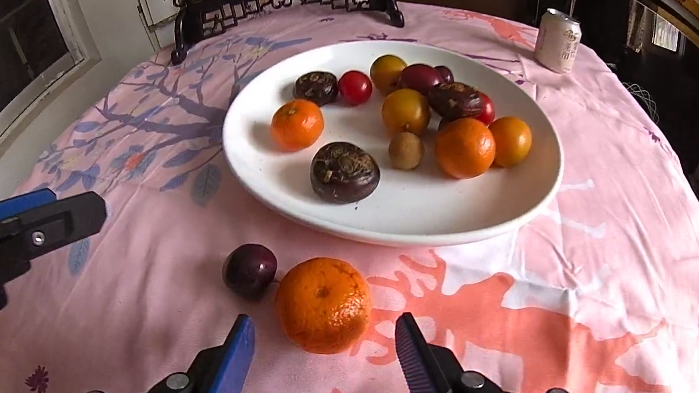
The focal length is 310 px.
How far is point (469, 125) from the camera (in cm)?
16.7
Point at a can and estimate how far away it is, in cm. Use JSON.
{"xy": [552, 37], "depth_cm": 27.2}
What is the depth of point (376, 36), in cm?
36.2
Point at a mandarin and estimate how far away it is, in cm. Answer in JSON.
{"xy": [324, 298], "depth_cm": 12.9}
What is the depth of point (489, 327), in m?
0.14
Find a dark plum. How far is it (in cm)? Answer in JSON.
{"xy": [248, 273], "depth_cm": 15.0}
